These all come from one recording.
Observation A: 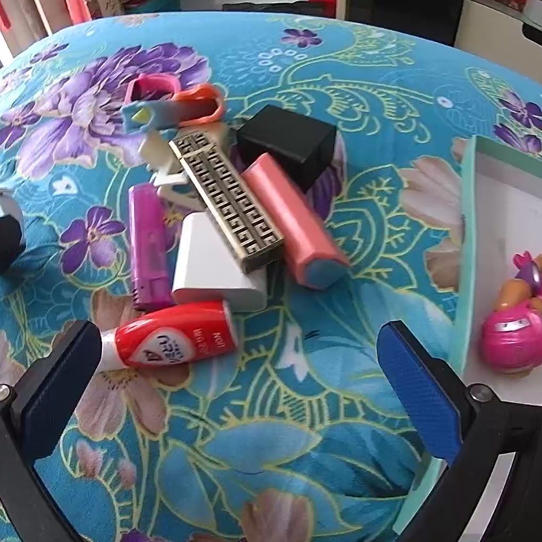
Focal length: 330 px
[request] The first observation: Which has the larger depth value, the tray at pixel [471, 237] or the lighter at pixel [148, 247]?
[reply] The lighter
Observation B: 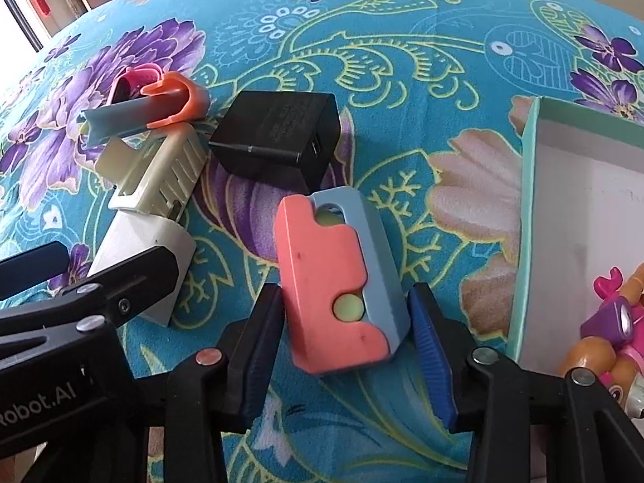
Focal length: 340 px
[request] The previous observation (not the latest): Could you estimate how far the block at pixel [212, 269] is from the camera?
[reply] 5.6 inches
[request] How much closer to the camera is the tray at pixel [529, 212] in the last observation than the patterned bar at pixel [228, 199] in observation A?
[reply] 1.4 inches
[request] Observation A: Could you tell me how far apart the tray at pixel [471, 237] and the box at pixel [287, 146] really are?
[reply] 4.4 inches
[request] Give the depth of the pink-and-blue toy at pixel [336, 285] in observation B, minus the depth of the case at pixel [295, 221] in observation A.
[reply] -1.1 inches
